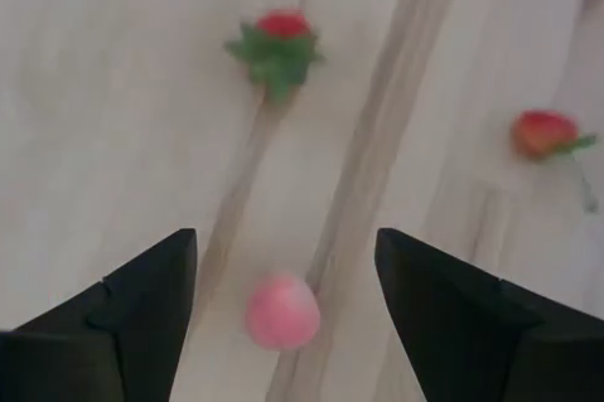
Operator: For the tool to point directly at the pink ball fruit seen at column 284, row 311, does it move up or down in the camera picture?
Robot: down
Operator: Is the pink ball fruit seen at column 284, row 311 still farther away than 2 centimeters along the line the tool tip is pointing? Yes or no?
Robot: yes
